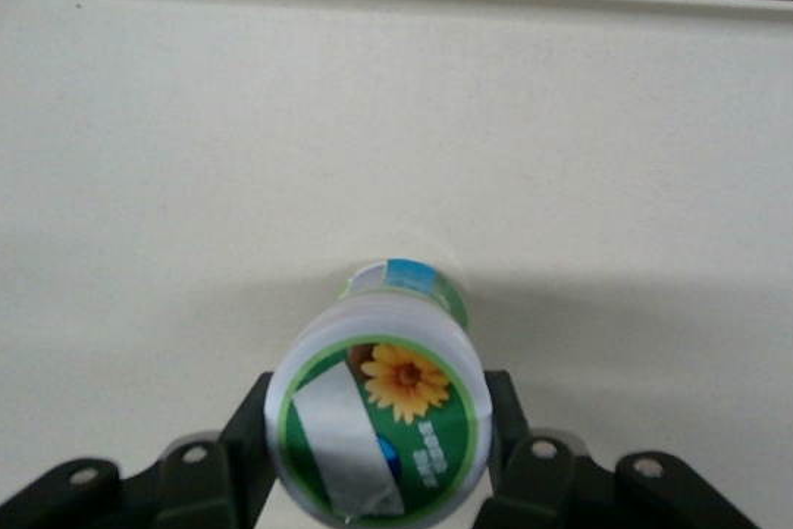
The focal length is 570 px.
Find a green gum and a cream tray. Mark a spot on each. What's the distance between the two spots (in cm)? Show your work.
Green gum: at (381, 432), depth ≈ 12.8 cm
Cream tray: at (122, 138), depth ≈ 22.3 cm
Offset across the image ≈ 13.4 cm
Depth offset = 22.3 − 12.8 = 9.5 cm
Straight-line distance = √(offset across the image² + depth offset²) = √(13.4² + 9.5²) = 16.4 cm
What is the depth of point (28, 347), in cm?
22.6
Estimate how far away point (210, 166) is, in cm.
22.2
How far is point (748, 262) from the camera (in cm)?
21.6
